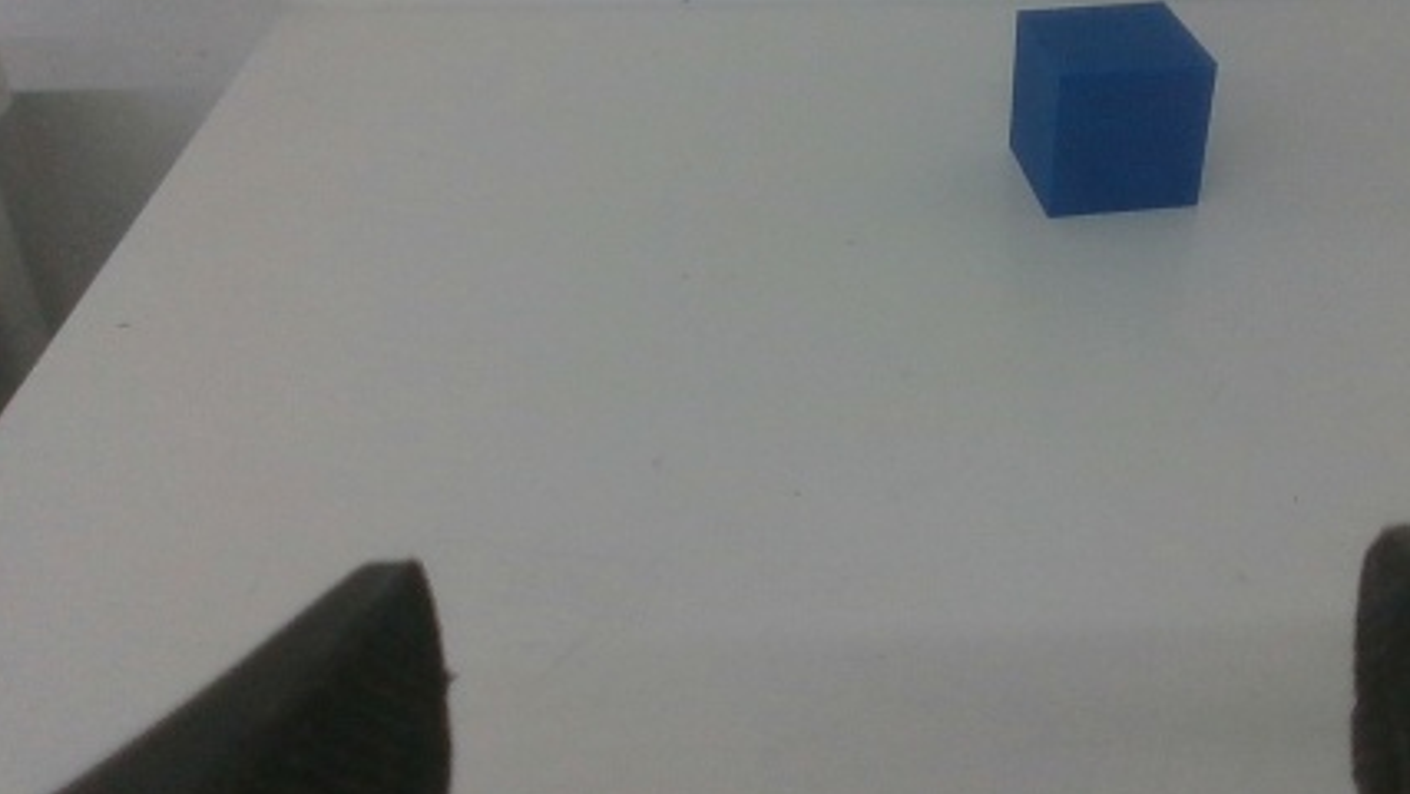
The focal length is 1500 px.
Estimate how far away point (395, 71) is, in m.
0.582
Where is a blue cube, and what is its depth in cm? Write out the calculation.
Location: (1110, 107)
Endpoints: (1113, 4), (1113, 213)
Span in the image = 213 - 4 = 209 px
True span ~ 7.0 cm
Depth = focal length * true span / span in the image = 1500 * 7.0 / 209 = 50.2 cm
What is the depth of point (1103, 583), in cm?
34.3
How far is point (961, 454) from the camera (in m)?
0.382
